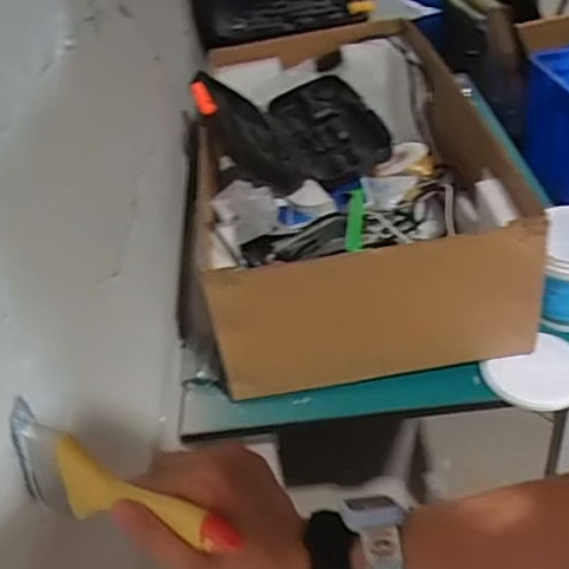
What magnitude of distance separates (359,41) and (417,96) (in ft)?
0.455

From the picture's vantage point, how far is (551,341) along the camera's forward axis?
836mm

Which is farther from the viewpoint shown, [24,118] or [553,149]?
[553,149]

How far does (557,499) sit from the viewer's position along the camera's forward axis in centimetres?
39.0

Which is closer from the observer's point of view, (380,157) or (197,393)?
(197,393)

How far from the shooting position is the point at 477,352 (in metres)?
0.814

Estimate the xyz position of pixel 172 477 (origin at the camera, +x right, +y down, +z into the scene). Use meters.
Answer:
(-0.065, 0.112, 0.391)

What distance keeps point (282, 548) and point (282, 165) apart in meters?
0.692

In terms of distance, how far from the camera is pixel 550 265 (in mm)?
805

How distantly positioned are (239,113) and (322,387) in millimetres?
494

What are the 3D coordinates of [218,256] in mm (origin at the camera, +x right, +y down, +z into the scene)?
(-78, -33, 798)

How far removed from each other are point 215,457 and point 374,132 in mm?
726

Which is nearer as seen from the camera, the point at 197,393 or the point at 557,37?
the point at 197,393

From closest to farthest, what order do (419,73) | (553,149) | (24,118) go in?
(24,118)
(419,73)
(553,149)

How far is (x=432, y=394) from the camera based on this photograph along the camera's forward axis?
818mm

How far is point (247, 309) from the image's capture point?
29.24 inches

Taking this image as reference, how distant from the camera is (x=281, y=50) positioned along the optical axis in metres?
1.143

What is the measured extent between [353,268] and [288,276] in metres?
0.071

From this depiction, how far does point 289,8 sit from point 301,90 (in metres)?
0.412

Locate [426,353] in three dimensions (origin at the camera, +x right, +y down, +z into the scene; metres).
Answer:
(0.169, 0.082, 0.789)

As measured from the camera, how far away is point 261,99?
110.2cm

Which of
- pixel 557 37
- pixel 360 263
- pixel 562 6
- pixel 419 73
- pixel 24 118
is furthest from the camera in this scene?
pixel 562 6

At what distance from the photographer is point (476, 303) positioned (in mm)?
741
